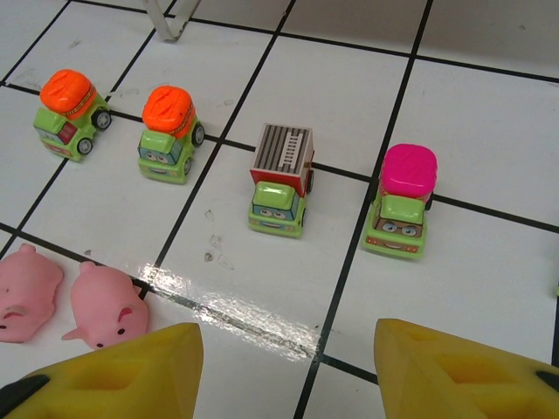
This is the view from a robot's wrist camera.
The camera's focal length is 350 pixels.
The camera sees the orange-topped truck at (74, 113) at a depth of 21.6 centimetres.
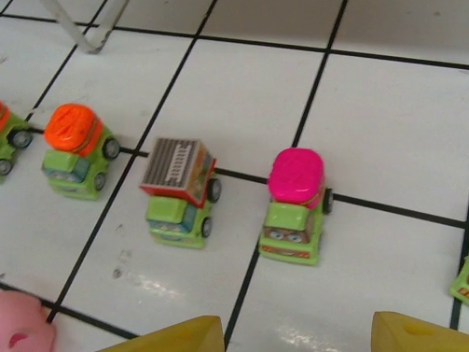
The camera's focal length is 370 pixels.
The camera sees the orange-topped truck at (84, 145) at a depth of 20.9 centimetres.
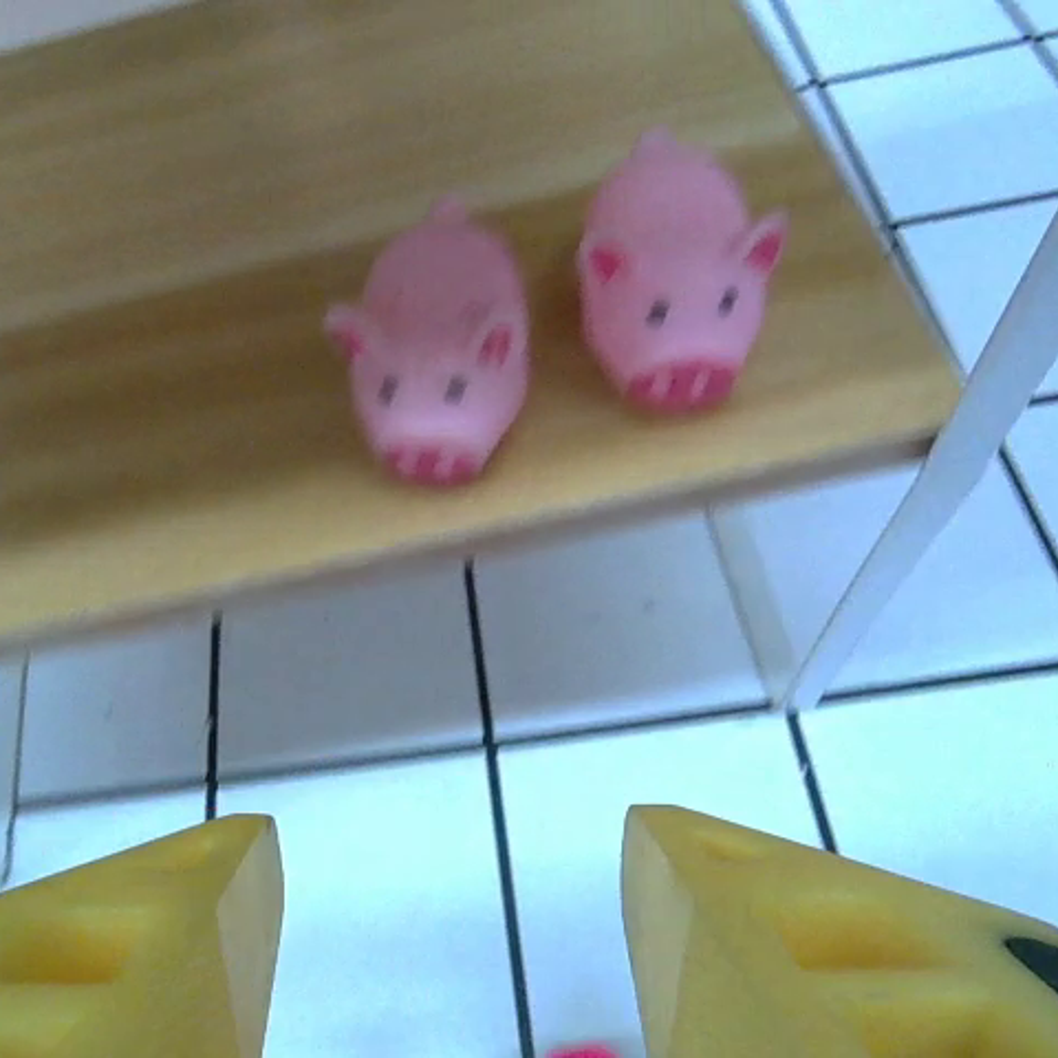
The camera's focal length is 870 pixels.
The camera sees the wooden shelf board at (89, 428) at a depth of 18.0 centimetres.
